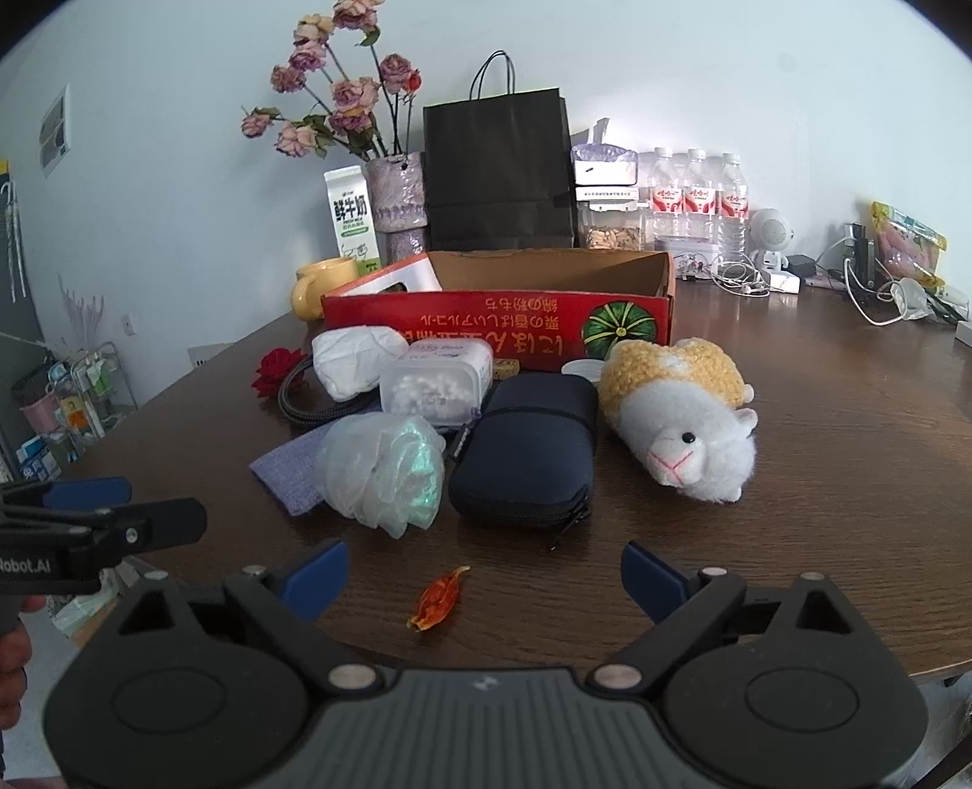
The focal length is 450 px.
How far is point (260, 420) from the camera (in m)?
0.363
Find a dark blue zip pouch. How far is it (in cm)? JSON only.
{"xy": [529, 450], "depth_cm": 23.1}
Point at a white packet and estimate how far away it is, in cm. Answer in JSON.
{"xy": [356, 358], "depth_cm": 35.2}
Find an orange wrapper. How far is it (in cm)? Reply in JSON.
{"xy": [438, 598], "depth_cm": 18.2}
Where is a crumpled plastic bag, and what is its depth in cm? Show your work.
Location: (383, 468)
Edge pixels: (370, 527), (389, 414)
Apparent span = √((389 − 370)² + (527 − 414)²) = 115 px
Physical span ≈ 5.5 cm
Distance = focal length × physical span ÷ apparent span = 450 × 5.5 ÷ 115 = 21.5 cm
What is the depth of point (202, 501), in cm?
26.8
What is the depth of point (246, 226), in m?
0.972
